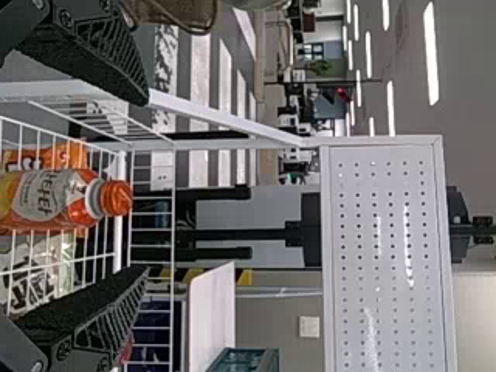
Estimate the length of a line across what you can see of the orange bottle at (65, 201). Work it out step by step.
True size ≈ 6.1 cm
Opposite edges: (65, 169), (65, 228)
Size in the image = 228 − 169 = 59 px
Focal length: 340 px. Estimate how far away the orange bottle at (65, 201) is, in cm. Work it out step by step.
Distance from the camera = focal length × true size / size in the image = 340 × 6.1 / 59 = 35.2 cm
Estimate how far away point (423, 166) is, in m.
0.524
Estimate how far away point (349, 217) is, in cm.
52.7
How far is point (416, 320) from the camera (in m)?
0.507
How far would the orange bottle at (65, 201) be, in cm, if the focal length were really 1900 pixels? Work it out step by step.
Distance from the camera = focal length × true size / size in the image = 1900 × 6.1 / 59 = 196.4 cm
